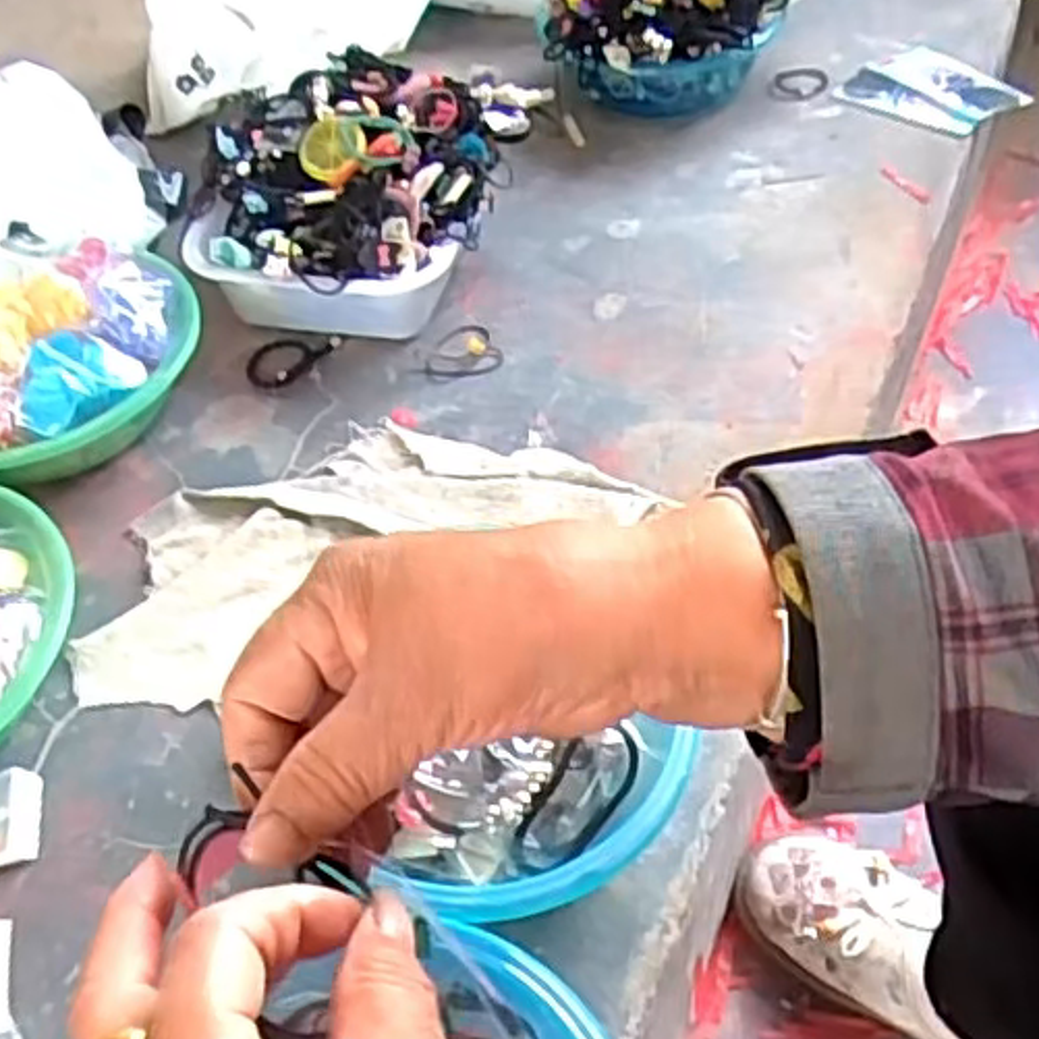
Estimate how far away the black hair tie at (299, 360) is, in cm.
89.7
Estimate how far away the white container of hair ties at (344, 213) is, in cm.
93.3
